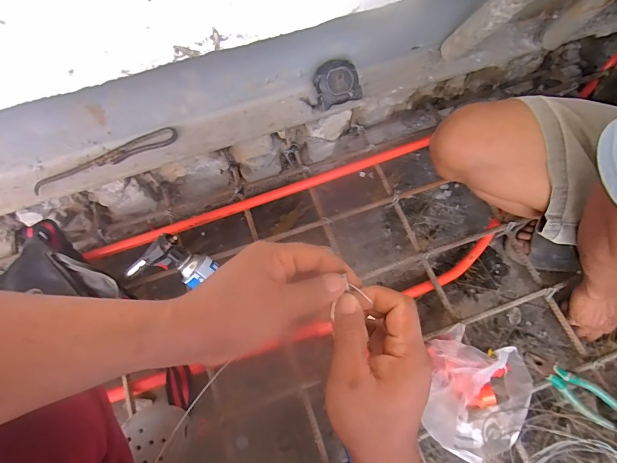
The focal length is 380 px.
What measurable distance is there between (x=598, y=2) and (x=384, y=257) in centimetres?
60.2

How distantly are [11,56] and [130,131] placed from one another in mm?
301

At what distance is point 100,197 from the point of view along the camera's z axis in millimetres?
822

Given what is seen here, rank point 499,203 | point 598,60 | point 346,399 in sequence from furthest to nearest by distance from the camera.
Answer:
point 598,60 > point 499,203 > point 346,399

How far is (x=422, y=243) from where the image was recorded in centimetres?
86.2

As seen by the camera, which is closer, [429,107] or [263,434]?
[263,434]

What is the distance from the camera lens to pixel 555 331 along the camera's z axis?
79.1 cm

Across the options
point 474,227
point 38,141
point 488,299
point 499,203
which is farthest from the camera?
point 474,227

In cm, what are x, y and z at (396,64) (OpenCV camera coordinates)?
(18.4, -34.9, 79.1)

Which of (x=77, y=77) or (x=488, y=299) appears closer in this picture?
(x=77, y=77)

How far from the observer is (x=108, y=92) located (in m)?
0.62

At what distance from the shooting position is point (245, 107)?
2.474 feet

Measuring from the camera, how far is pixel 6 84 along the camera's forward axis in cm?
44.0

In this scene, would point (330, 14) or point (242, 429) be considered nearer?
point (330, 14)

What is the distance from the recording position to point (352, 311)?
299 mm

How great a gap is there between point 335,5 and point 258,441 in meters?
0.74

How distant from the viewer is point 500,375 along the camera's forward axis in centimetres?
70.0

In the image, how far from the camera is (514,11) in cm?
59.1

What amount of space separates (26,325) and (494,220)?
83.1 cm

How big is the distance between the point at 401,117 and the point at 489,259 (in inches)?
15.91

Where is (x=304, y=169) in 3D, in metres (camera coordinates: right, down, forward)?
(-0.009, -0.139, 0.850)

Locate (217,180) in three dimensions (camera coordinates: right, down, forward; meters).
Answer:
(-0.224, -0.125, 0.927)

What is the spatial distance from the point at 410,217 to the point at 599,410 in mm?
519
